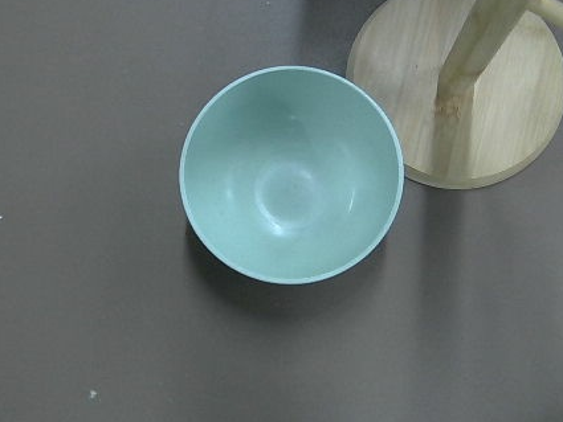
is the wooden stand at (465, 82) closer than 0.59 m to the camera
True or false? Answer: True.
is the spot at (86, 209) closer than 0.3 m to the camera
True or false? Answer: False.
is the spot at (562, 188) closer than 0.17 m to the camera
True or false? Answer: False.
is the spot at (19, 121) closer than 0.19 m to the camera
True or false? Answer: False.
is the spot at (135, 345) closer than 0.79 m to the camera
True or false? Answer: True.
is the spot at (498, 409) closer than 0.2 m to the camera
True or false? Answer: False.
